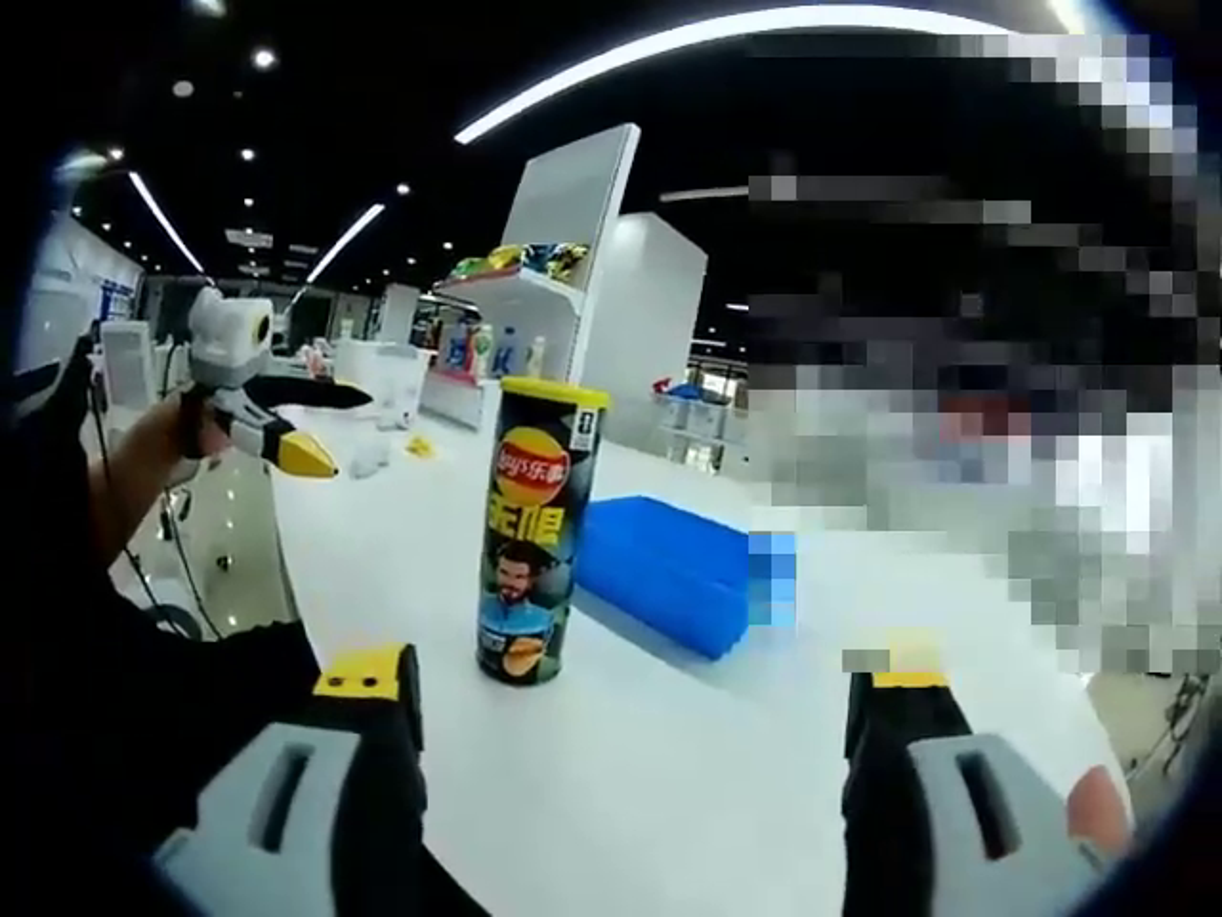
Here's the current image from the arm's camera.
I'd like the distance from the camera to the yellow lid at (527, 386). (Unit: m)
around 0.211 m
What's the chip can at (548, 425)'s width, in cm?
around 5.5 cm
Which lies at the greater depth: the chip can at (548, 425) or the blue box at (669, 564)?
the blue box
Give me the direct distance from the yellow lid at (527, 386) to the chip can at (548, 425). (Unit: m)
around 0.024 m
